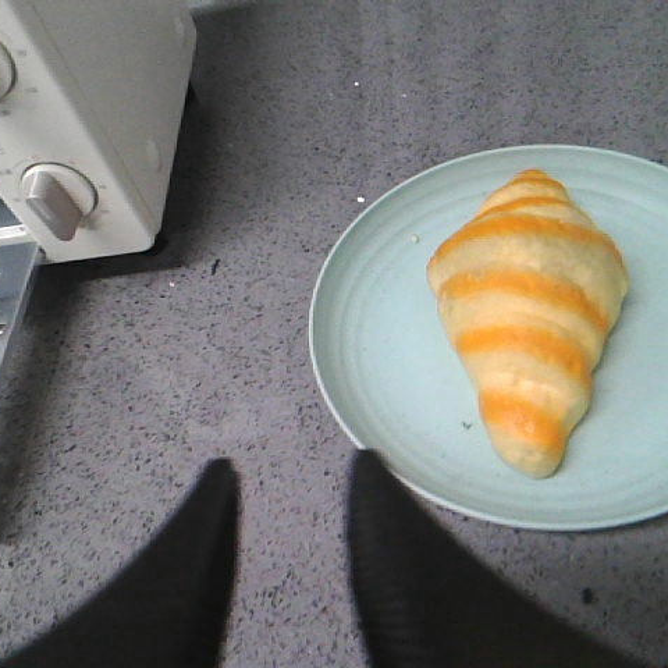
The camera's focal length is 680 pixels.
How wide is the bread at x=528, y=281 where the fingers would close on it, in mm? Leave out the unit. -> 77
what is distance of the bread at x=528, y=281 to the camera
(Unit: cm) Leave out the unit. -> 28.4
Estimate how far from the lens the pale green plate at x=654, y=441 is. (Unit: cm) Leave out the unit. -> 27.8
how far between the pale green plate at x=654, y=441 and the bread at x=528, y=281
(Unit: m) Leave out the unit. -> 0.081
